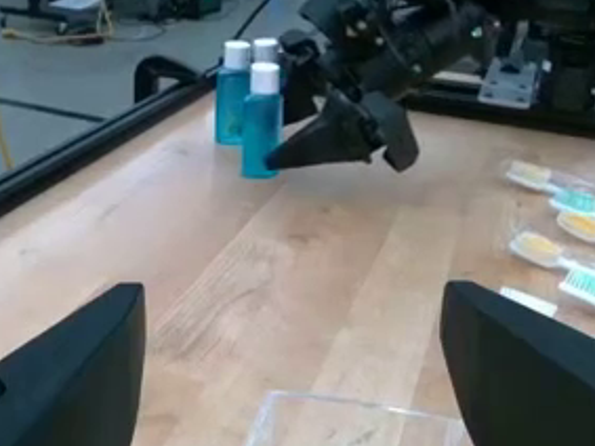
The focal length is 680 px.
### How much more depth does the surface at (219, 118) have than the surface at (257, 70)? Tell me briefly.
9.1 cm more distance.

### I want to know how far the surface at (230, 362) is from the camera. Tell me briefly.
35.2 cm.

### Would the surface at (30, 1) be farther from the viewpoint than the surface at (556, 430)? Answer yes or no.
yes

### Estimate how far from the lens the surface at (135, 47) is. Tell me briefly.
The camera is 425.3 cm from the surface at (135, 47).

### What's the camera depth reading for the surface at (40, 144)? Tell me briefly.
The depth is 279.7 cm.

